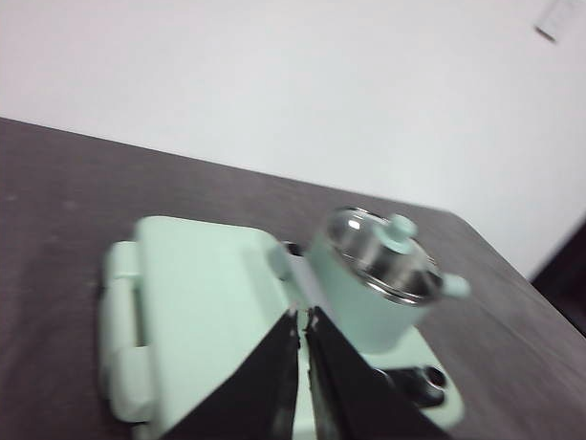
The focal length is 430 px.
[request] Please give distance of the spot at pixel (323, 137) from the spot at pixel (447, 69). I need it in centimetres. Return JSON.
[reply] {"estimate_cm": 29.5}
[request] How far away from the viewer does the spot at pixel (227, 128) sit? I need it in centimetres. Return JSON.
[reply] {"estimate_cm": 79.6}
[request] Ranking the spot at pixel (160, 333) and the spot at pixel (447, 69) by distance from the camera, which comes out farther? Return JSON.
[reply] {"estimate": "spot at pixel (447, 69)"}
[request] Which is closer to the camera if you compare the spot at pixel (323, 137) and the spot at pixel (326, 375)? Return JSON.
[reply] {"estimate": "spot at pixel (326, 375)"}
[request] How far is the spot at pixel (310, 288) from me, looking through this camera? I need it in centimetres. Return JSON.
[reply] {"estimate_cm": 41.8}
